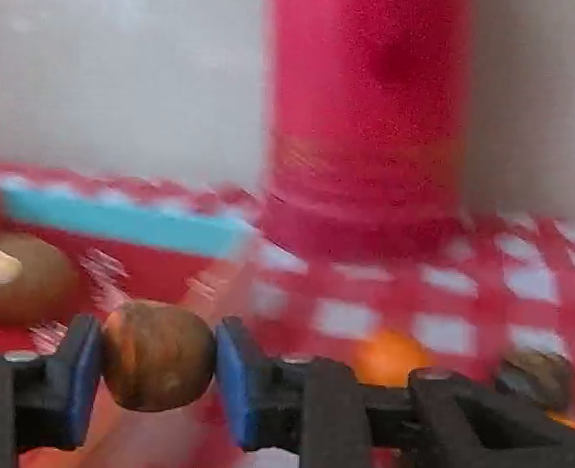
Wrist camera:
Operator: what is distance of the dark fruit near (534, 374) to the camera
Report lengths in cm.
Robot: approx. 26.6 centimetres
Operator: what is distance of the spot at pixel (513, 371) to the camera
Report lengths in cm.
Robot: approx. 27.2 centimetres
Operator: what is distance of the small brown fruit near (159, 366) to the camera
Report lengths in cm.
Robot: approx. 11.6 centimetres
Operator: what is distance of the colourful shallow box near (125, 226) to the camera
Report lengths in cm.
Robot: approx. 34.8 centimetres
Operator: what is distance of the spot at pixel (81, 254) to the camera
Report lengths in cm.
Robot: approx. 36.0 centimetres
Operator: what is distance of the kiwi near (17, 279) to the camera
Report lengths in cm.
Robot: approx. 30.2 centimetres
